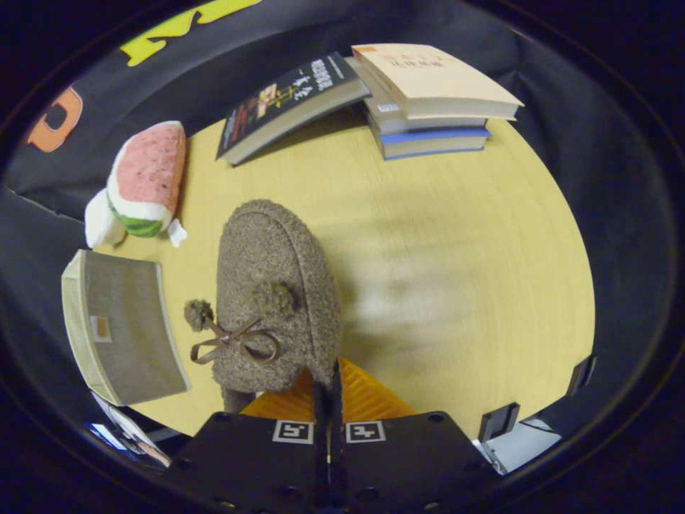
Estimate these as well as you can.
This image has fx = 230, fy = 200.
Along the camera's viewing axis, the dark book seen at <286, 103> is 24.4 centimetres out.
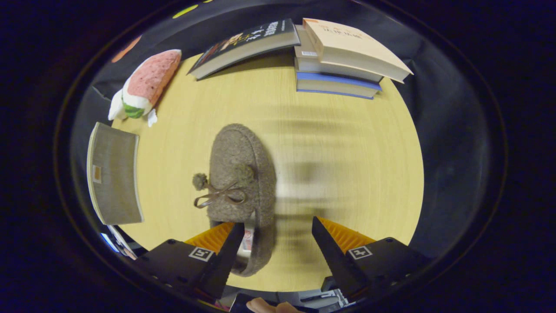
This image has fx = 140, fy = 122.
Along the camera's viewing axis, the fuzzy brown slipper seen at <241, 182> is 13.9 centimetres out.
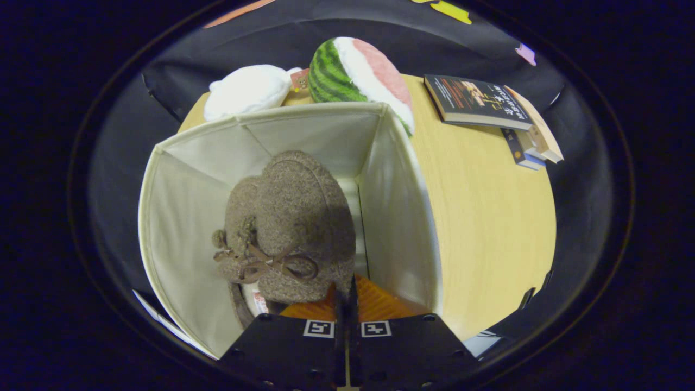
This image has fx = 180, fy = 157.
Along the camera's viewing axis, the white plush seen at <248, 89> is 19.0 centimetres out.
